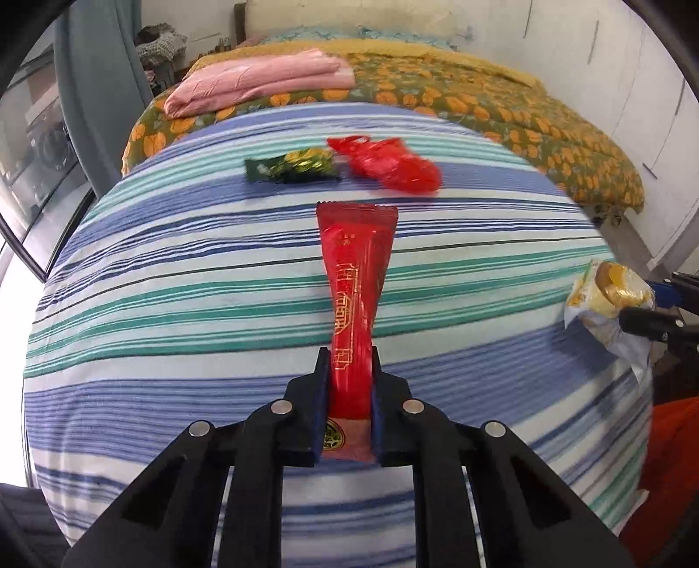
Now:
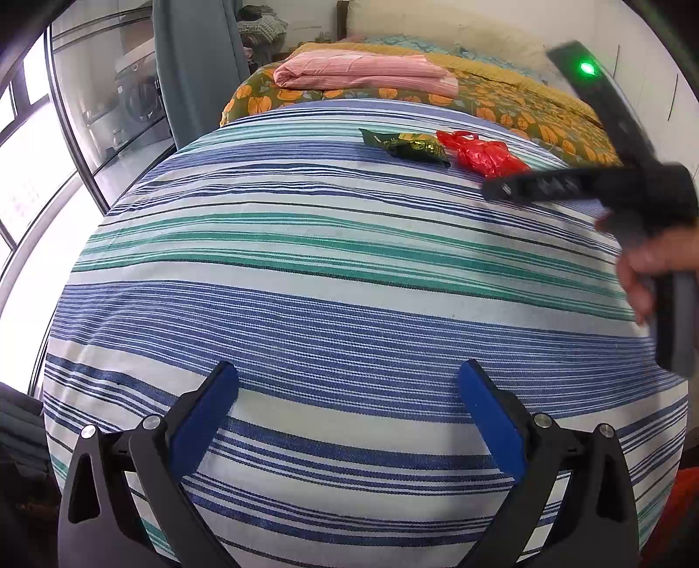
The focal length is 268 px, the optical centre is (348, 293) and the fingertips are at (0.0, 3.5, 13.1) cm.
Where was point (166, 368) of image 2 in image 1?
[129, 465]
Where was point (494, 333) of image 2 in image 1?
[412, 369]
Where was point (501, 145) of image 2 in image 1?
[396, 143]
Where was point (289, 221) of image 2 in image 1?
[186, 296]
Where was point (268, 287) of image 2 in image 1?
[182, 374]
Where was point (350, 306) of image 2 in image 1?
[255, 379]
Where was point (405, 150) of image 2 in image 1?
[291, 176]
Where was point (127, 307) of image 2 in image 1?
[79, 412]
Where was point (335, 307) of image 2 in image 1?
[243, 383]
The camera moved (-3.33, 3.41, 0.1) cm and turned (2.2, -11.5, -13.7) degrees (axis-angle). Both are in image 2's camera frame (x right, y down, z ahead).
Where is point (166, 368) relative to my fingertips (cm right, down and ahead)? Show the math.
Match in image 1: (129, 465)
Lens distortion: too large to triangulate
Depth by eye: about 11.1 cm
Right of the camera: about -9.4 cm
Down from the camera: about 3.8 cm
From the fingertips = (right, down, depth) - fingertips = (-9.4, 3.8, 11.1) - (0.0, 3.5, 13.1) = (-9.4, 0.3, -2.0) cm
Between the fingers? no
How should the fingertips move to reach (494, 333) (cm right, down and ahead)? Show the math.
Match in image 1: (412, 369)
Lens distortion: noticeable, but triangulation still works here
With the camera's turn undone = (412, 369) rotated by (-2.2, 11.5, 13.7) degrees = (450, 406)
Parallax in y = 406 - 333 = 73 px
Pixels from centre = 406 - 293 = 113 px
Depth = (focal length * move down - pixels from centre * move ahead) / parallax = (268 * 3.41 - 113 * 0.1) / 73 = (913.88 - 11.3) / 73 = 902.58 / 73 = 12.4 cm
Right of the camera: about 7.6 cm
Down from the camera: about 2.1 cm
From the fingertips = (right, down, depth) - fingertips = (7.6, 2.1, 12.4) - (0.0, 3.5, 13.1) = (7.6, -1.4, -0.7) cm
Between the fingers? no
